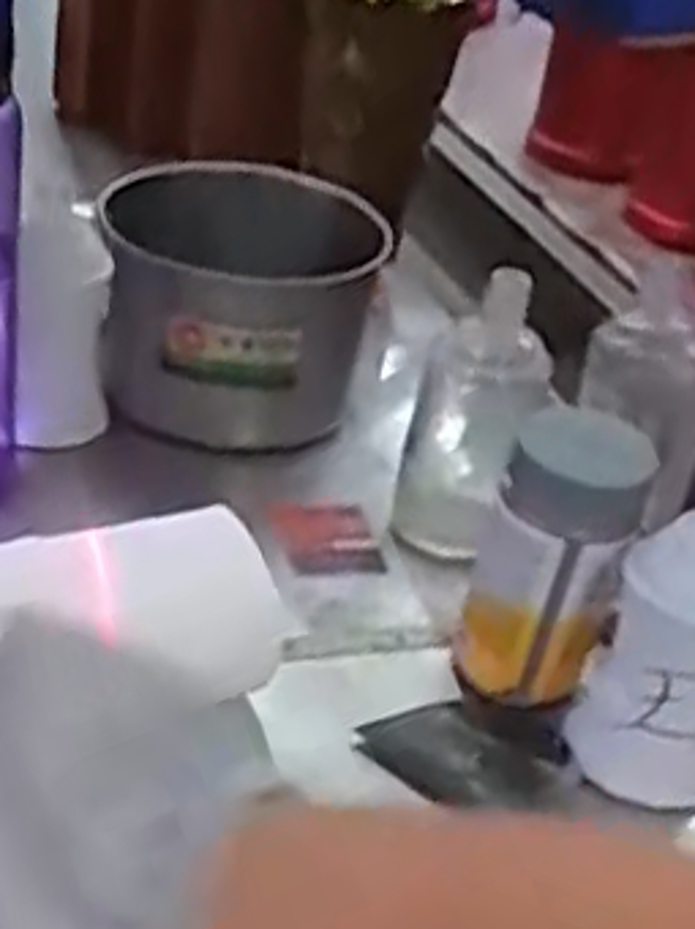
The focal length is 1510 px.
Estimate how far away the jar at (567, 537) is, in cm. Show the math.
Edge pixels: (598, 411), (503, 708)
True size: about 11.8 cm
Size in pixels = sqrt((598 - 503)^2 + (708 - 411)^2) = 312 px
Distance from the camera = focal length * true size / size in pixels = 1510 * 11.8 / 312 = 57.1 cm
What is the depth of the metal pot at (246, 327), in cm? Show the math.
Edge pixels: (102, 239), (394, 239)
True size: about 14.3 cm
Size in pixels = 394 - 102 = 292 px
Distance from the camera = focal length * true size / size in pixels = 1510 * 14.3 / 292 = 73.9 cm
